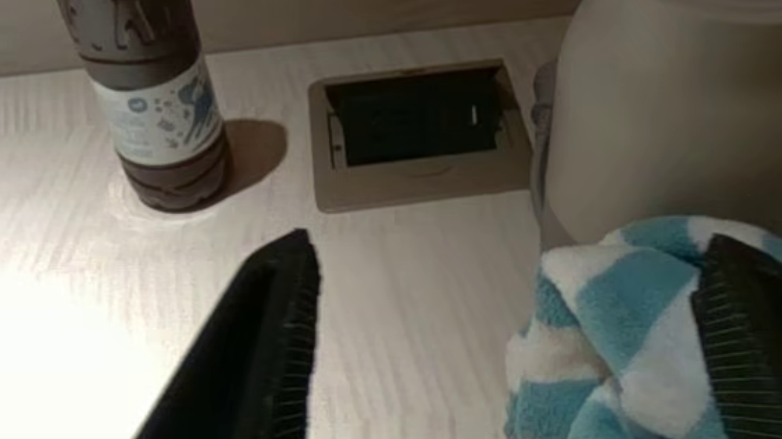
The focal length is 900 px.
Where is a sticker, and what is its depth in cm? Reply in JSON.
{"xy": [164, 117], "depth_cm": 49.1}
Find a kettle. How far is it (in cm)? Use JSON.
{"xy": [738, 15], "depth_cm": 33.1}
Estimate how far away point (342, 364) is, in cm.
46.5
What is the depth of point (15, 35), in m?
0.62
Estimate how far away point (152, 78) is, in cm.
47.1
